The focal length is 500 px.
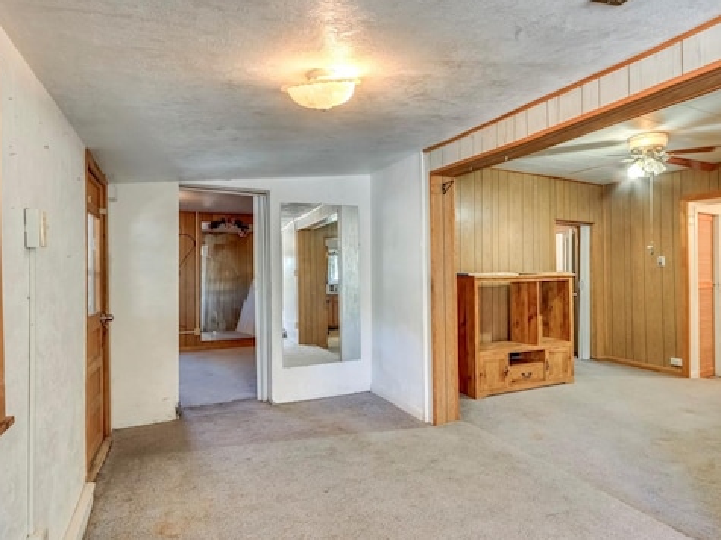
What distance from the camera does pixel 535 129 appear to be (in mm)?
2629

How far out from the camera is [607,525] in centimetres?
224

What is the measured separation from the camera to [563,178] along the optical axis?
5821 mm

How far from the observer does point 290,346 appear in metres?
4.70

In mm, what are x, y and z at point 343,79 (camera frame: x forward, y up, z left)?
(2110, 796, 64)

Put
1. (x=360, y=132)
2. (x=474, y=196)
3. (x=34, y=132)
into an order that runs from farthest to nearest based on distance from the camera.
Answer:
(x=474, y=196) > (x=360, y=132) > (x=34, y=132)

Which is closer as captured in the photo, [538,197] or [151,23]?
[151,23]

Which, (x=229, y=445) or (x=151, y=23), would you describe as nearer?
(x=151, y=23)

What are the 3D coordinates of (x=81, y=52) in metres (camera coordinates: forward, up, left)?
(1.89, 0.78, 0.99)

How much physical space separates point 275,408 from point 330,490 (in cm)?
180

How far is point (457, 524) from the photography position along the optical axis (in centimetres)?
232

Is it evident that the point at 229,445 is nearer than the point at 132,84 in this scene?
No

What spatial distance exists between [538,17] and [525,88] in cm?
75

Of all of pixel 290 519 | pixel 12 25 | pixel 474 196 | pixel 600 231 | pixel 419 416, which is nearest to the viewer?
pixel 12 25

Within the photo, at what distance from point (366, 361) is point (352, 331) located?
33 centimetres

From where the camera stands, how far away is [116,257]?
4.25 metres

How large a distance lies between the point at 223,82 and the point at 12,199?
36.6 inches

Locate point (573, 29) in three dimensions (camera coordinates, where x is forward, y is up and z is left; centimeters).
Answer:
(176, 88, -78)

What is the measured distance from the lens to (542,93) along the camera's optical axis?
2.46m

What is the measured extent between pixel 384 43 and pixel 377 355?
3.36 meters

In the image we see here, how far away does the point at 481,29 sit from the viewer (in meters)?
1.76

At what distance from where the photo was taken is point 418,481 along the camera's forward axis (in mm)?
2807

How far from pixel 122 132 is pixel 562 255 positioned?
5.79m
